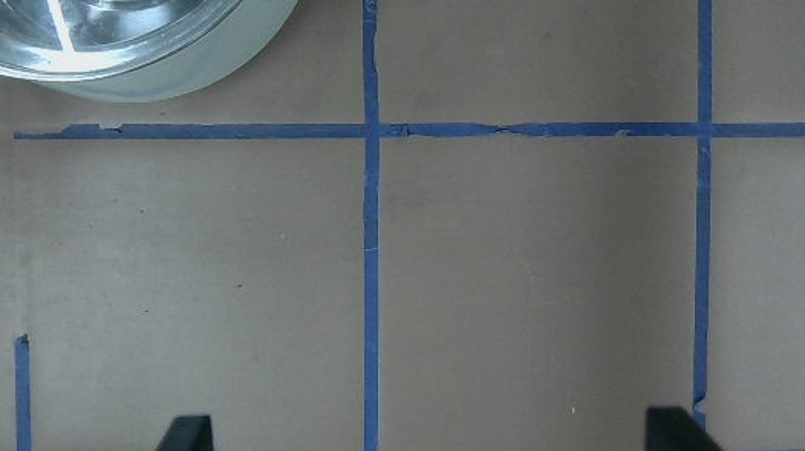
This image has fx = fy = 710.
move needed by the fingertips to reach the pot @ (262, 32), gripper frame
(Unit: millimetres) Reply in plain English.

80 mm left, 111 mm up and 293 mm forward in the gripper frame.

